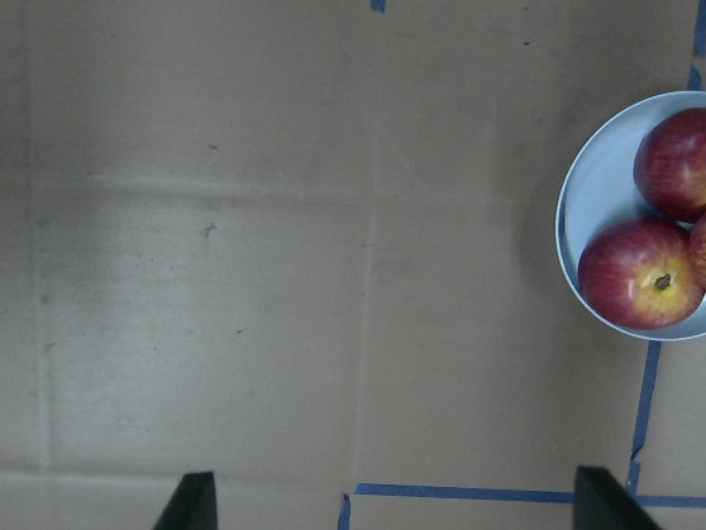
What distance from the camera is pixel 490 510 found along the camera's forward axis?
488 mm

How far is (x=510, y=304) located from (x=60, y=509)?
40.3cm

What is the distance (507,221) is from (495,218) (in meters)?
0.01

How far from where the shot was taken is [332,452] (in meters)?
0.47

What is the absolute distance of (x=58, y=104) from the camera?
0.42 meters

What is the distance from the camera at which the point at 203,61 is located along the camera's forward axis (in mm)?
422

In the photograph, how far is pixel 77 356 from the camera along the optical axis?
45.7 cm

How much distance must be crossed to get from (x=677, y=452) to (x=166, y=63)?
507 mm

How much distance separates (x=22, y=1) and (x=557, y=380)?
0.49 meters

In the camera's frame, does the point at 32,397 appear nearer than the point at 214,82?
No

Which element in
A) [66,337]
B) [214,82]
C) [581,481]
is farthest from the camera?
[66,337]

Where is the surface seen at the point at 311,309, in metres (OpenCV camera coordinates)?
(-0.032, 0.034, 0.455)

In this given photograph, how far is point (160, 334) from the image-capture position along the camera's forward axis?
1.495 ft

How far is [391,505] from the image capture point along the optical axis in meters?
0.48

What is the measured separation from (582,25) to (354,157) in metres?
0.19

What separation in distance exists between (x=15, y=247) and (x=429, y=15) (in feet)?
1.15

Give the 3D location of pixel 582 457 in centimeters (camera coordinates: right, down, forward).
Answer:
(18.9, 15.9, 48.1)

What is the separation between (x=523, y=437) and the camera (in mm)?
477

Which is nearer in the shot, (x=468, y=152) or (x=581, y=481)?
(x=581, y=481)

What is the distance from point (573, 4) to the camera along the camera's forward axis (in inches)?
16.56

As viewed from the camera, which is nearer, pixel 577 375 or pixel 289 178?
pixel 289 178

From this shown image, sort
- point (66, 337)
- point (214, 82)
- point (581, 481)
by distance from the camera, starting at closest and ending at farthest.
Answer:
point (581, 481) → point (214, 82) → point (66, 337)

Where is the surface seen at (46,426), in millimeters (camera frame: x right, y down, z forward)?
(-246, 130, 467)
